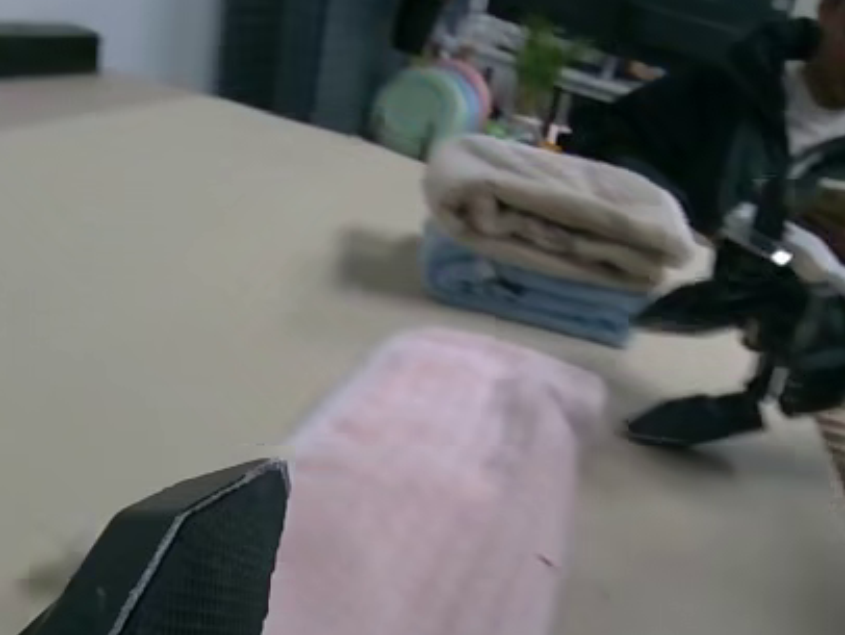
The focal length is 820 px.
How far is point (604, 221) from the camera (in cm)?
48.3
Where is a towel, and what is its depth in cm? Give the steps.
Location: (533, 209)
Edges: (423, 183), (694, 246)
Size in pixels = √((694 − 423)² + (246 − 183)²) = 278 px
True size ≈ 16.6 cm
Distance = focal length × true size / size in pixels = 820 × 16.6 / 278 = 49.0 cm
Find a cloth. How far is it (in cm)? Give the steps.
Location: (469, 282)
Edges: (519, 321), (534, 271)
Size in pixels = √((534 − 519)² + (321 − 271)²) = 52 px
True size ≈ 3.2 cm
Distance = focal length × true size / size in pixels = 820 × 3.2 / 52 = 50.5 cm
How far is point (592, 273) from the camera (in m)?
0.496
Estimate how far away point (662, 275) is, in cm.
50.0
